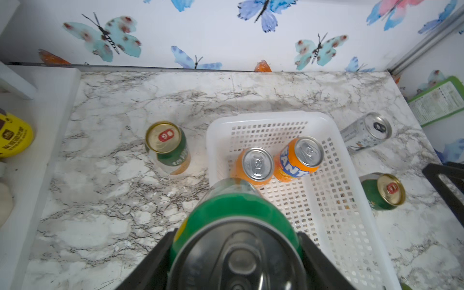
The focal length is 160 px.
**Question:** Looking at the dark green can seen at x=384, y=189, how wide is it in inches?
**Answer:** Width-wise, the dark green can seen at x=384, y=189 comes in at 2.7 in.

**Question:** distance camera the dark green can seen at x=384, y=189
Give it in inches.
**Answer:** From the viewpoint of this photo, the dark green can seen at x=384, y=189 is 11.5 in away.

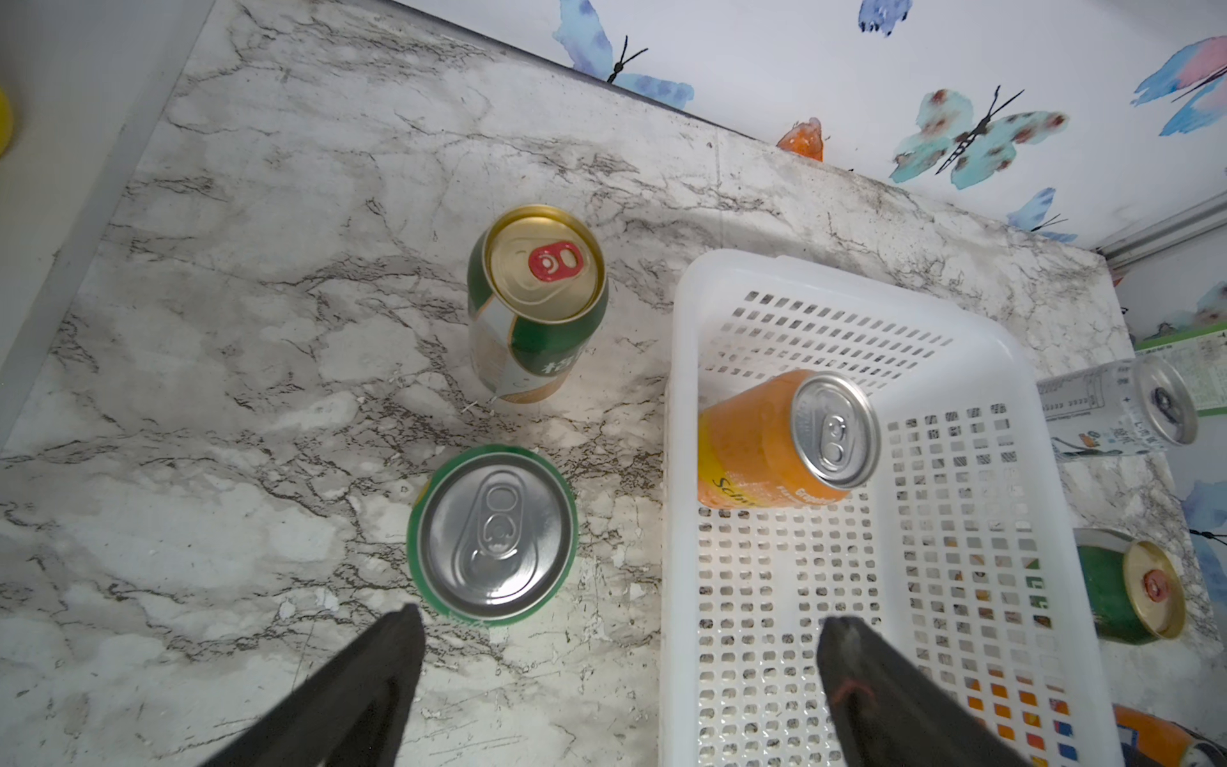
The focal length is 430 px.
**Question:** Looking at the bright green can seen at x=492, y=520, how wide is it in inches?
**Answer:** Width-wise, the bright green can seen at x=492, y=520 comes in at 2.3 in.

**Question:** distance camera the bright green can seen at x=492, y=520
Give it in inches.
**Answer:** From the viewpoint of this photo, the bright green can seen at x=492, y=520 is 6.1 in away.

